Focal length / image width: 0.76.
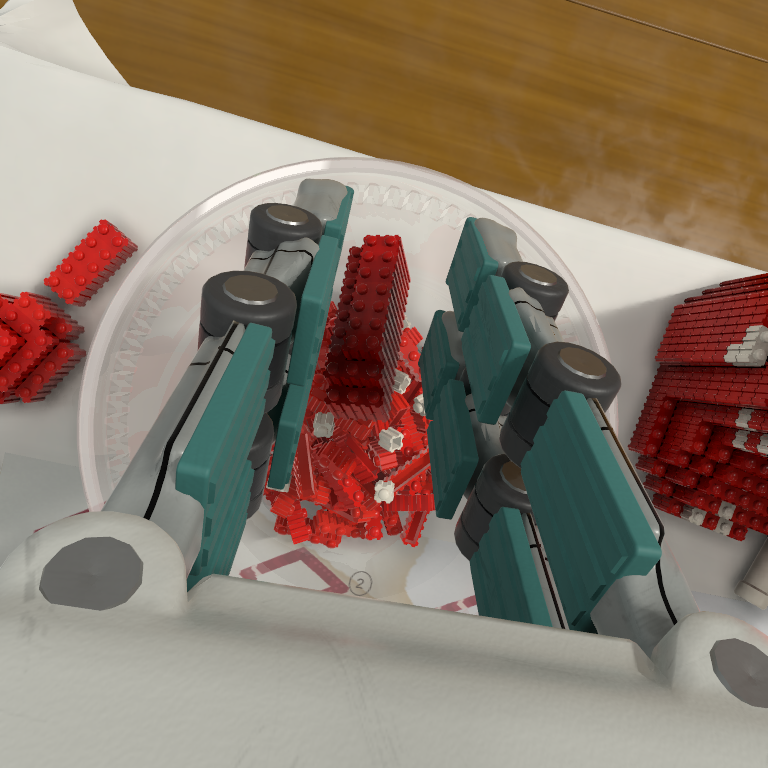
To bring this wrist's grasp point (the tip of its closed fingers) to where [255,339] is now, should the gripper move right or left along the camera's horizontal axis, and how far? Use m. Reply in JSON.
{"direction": "left", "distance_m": 0.020}

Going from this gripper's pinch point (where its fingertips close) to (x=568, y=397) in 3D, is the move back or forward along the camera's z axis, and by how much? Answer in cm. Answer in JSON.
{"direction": "back", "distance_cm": 5.5}

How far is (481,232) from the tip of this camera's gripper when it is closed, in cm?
3.1

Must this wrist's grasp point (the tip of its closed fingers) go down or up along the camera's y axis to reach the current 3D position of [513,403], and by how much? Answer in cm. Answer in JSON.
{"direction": "down", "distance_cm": 2.0}

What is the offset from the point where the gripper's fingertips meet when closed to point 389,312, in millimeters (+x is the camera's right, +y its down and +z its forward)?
(1, -5, 28)

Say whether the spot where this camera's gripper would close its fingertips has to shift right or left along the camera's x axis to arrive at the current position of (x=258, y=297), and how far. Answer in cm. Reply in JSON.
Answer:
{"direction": "left", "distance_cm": 2.1}

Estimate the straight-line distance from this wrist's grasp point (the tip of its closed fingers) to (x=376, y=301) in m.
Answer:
0.026

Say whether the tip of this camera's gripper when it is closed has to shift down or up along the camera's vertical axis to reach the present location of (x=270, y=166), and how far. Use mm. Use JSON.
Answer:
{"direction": "up", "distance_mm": 64}

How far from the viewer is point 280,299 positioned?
3.69 inches

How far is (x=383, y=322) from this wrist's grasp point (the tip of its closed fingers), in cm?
2.3

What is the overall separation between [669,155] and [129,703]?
60.7 centimetres

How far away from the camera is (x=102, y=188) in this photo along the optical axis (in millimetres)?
211

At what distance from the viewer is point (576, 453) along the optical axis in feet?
0.281

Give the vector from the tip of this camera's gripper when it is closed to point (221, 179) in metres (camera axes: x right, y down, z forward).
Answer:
(-0.060, -0.058, 0.067)

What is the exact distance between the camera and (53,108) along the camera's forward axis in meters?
0.207

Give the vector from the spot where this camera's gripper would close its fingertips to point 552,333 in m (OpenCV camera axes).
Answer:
(0.031, 0.007, -0.036)

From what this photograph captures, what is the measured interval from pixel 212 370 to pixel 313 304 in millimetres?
27

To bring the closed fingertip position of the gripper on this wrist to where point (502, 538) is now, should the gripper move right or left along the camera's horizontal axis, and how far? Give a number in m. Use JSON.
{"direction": "right", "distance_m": 0.020}

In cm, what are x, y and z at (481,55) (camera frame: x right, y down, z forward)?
(8.4, -28.2, 50.8)

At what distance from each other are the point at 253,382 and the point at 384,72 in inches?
19.43
